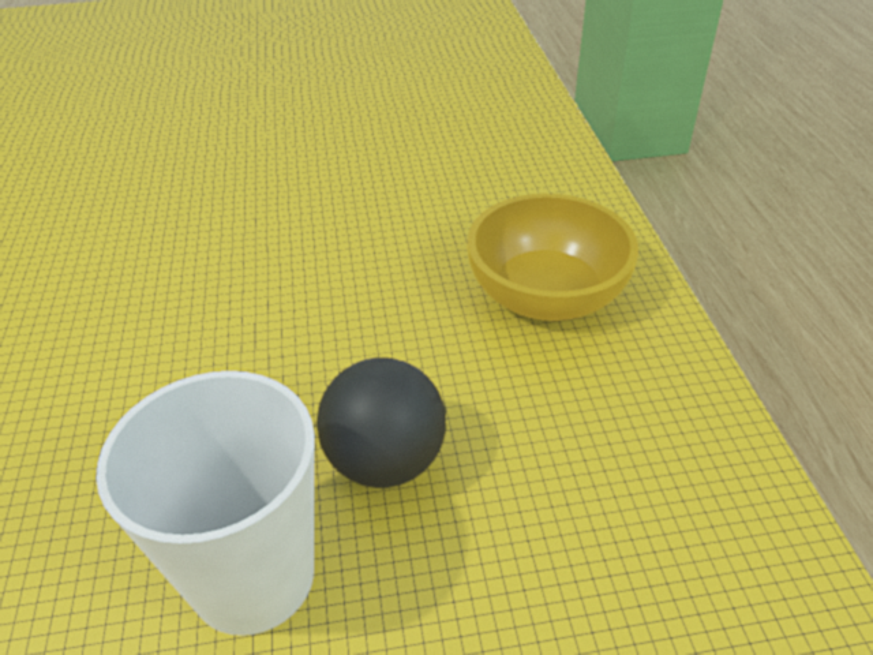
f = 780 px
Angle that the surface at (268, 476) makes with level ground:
83 deg
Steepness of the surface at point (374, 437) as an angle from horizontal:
52 deg
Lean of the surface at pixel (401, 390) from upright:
66 deg
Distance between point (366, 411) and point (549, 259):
218mm
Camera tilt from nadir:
47 deg
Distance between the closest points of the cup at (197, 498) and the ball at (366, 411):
23mm
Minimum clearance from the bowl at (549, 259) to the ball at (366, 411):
87mm
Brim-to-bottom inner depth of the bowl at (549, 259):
33mm
